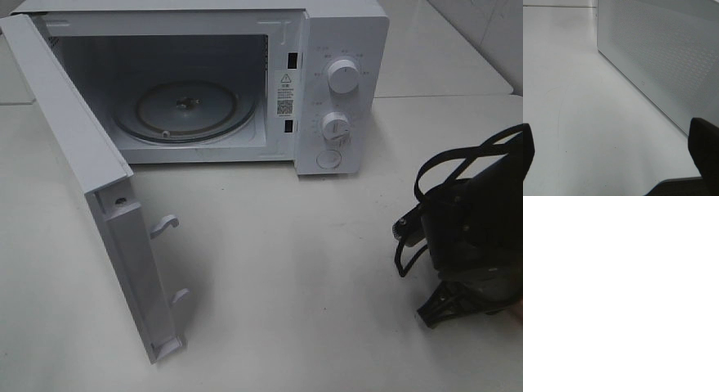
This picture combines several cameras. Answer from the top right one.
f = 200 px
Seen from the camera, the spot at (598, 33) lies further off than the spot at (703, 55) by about 9 inches.
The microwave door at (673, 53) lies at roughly 13 inches from the camera.
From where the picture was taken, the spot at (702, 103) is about 13 inches away.
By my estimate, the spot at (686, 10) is 11 inches from the camera.
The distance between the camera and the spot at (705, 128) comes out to 4 inches.
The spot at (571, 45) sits 22 inches from the camera.
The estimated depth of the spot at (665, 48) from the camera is 13 inches.
